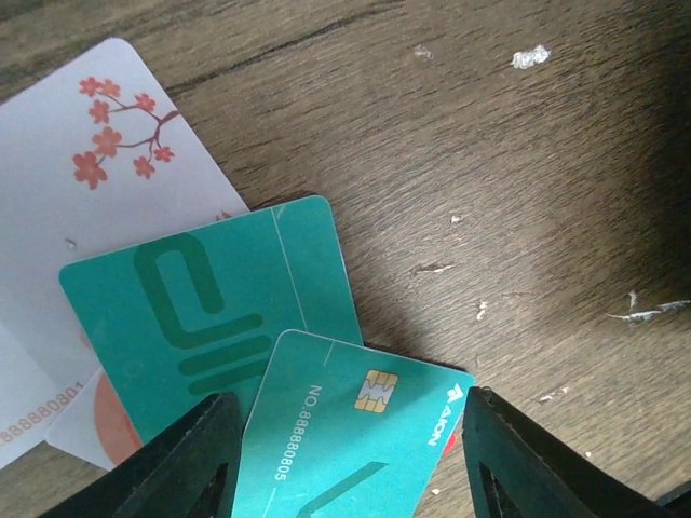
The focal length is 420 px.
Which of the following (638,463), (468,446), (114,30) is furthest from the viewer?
(638,463)

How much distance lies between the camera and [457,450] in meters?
0.119

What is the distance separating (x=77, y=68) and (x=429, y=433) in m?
0.112

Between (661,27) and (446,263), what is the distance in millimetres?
75

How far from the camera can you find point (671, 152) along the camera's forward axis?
0.358 feet

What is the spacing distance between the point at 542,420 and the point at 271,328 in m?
0.086

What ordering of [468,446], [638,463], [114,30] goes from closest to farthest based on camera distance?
[114,30], [468,446], [638,463]

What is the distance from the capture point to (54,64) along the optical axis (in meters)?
0.073

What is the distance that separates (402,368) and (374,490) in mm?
37

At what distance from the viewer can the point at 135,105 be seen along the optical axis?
0.077m

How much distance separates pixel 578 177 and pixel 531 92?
2.5cm

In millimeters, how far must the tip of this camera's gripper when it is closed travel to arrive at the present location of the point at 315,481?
27

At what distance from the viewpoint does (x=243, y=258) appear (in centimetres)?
8.8

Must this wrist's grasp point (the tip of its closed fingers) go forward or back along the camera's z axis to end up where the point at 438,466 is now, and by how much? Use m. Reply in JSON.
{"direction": "forward", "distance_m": 0.024}

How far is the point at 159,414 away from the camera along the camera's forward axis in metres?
0.093

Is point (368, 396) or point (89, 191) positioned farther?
point (368, 396)

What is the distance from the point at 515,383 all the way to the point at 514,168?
0.194ft

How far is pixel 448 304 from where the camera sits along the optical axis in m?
0.105

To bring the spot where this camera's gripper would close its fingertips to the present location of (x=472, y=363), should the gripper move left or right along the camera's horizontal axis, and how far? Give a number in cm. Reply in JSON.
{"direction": "right", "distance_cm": 3.2}

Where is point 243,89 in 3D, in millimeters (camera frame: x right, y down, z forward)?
(-20, -33, 81)

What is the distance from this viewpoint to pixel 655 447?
140mm

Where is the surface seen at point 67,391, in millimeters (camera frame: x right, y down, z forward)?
(-59, 27, 87)

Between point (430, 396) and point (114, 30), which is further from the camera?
point (430, 396)

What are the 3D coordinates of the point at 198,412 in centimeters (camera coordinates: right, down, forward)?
(-2.9, 2.8, 8.0)

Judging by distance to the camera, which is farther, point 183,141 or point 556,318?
point 556,318

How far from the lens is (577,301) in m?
0.115

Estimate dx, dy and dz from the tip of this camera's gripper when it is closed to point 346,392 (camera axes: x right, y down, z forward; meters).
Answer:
(-0.002, -0.003, 0.008)
